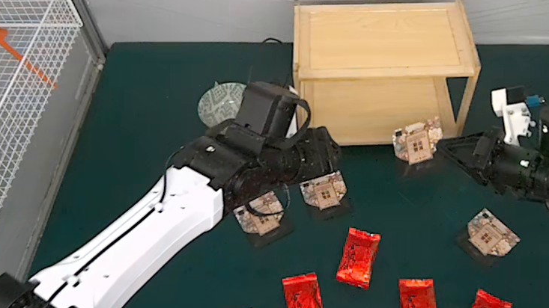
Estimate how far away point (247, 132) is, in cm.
62.6
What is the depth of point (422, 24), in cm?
99.4
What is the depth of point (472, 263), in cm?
91.8
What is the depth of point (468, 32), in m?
0.953
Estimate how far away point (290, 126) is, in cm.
65.5
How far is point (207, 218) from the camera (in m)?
0.555
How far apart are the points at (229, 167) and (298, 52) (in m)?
0.386
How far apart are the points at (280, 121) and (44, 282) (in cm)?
29.0
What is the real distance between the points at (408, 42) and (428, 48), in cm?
3.9
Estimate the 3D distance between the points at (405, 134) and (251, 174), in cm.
32.4
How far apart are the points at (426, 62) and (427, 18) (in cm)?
11.5
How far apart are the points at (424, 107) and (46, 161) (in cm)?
75.4
